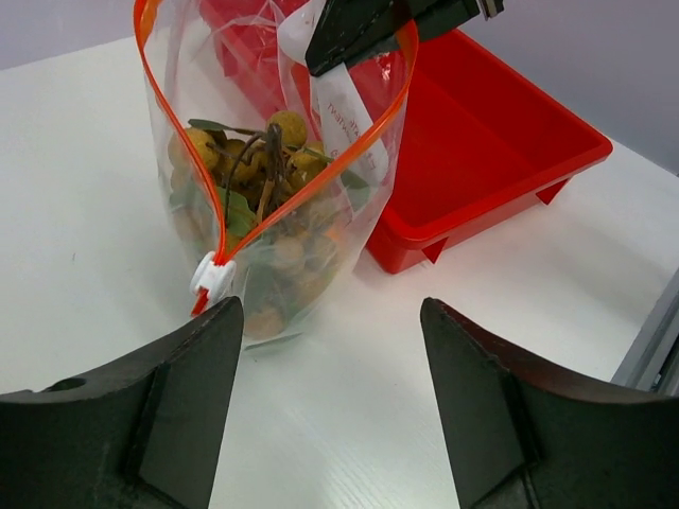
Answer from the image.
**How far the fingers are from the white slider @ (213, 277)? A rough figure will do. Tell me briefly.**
Distance from the claw tips to the white slider @ (213, 277) is estimated at 0.05 metres.

